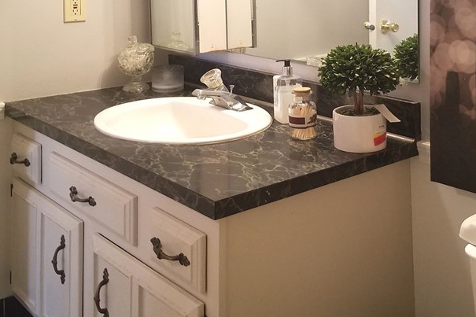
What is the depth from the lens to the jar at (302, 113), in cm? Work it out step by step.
Opposite edges: (302, 86), (302, 140)
True size across the view ≈ 14.4 cm
Size in pixels = 140 - 86 = 54 px
Focal length ≈ 610 px
Distance = focal length · true size / size in pixels = 610 · 14.4 / 54 = 162.7 cm
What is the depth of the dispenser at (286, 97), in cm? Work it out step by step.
Opposite edges: (291, 66), (273, 117)
True size across the view ≈ 15.9 cm
Size in pixels = √((291 - 273)² + (117 - 66)²) = 54 px
Distance = focal length · true size / size in pixels = 610 · 15.9 / 54 = 179.6 cm
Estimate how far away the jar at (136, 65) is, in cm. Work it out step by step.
Opposite edges: (136, 36), (126, 91)
True size across the view ≈ 21.0 cm
Size in pixels = √((136 - 126)² + (91 - 36)²) = 56 px
Distance = focal length · true size / size in pixels = 610 · 21.0 / 56 = 228.8 cm
